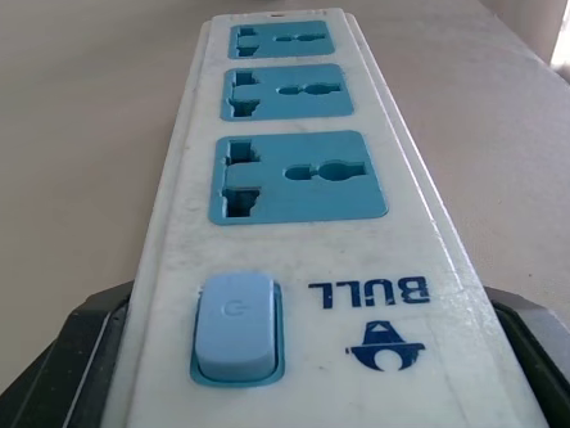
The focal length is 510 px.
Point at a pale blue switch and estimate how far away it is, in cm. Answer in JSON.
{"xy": [236, 309], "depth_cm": 7.1}
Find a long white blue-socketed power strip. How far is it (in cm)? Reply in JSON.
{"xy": [321, 390], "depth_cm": 6.5}
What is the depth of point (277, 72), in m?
0.146
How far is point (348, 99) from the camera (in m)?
0.129
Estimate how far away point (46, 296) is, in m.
0.130
